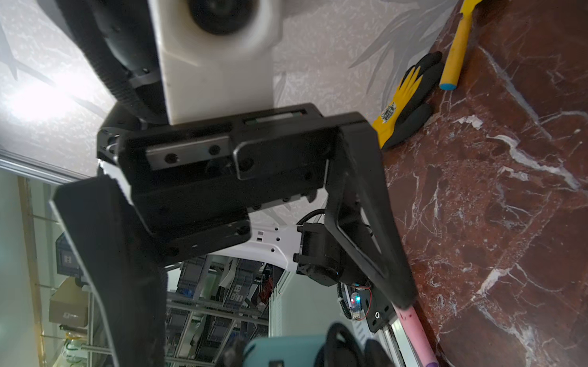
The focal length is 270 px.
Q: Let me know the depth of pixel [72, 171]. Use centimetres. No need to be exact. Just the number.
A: 71
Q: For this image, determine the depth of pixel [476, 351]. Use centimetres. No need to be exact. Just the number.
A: 27
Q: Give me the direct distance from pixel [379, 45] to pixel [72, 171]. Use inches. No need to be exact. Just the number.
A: 32
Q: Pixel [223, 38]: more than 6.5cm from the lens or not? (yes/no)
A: Yes.
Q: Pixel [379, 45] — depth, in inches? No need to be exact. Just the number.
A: 24
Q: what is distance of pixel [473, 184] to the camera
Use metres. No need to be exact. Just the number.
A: 0.34
